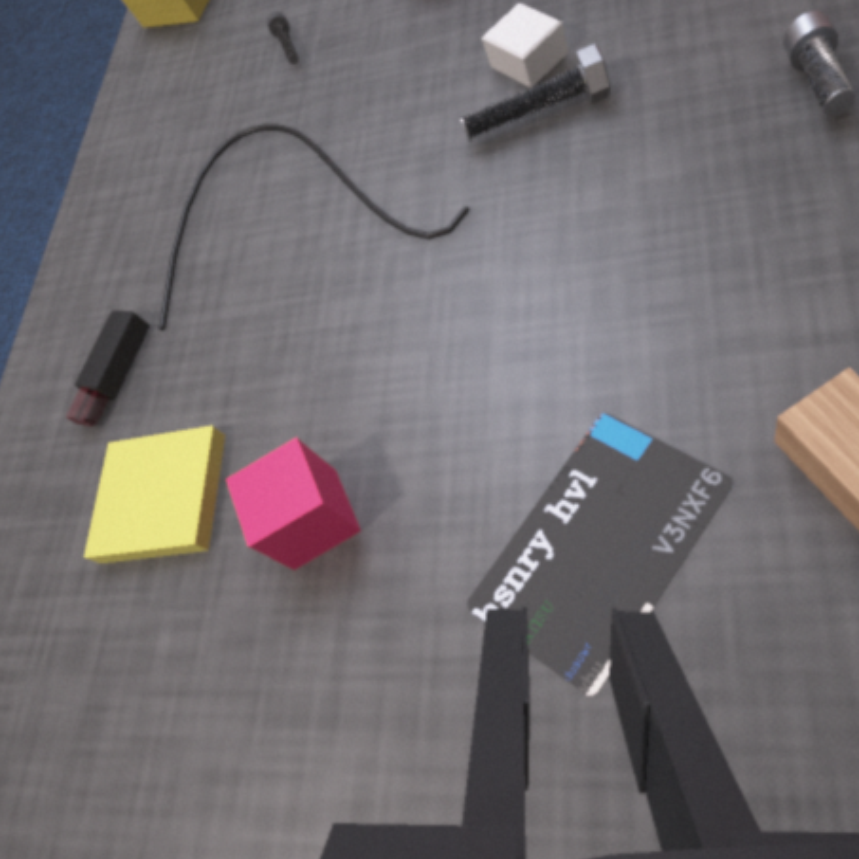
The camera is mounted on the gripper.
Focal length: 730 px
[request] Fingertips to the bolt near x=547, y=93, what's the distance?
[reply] About 27.3 cm.
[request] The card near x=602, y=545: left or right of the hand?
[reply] Right.
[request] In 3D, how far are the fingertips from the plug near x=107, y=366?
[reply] About 28.6 cm.
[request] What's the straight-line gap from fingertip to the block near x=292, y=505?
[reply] About 14.7 cm.
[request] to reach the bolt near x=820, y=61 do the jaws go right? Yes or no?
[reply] Yes.
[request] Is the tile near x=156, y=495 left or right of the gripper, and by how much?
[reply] 15.6 cm left.
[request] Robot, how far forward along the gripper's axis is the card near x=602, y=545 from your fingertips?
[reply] About 11.4 cm.
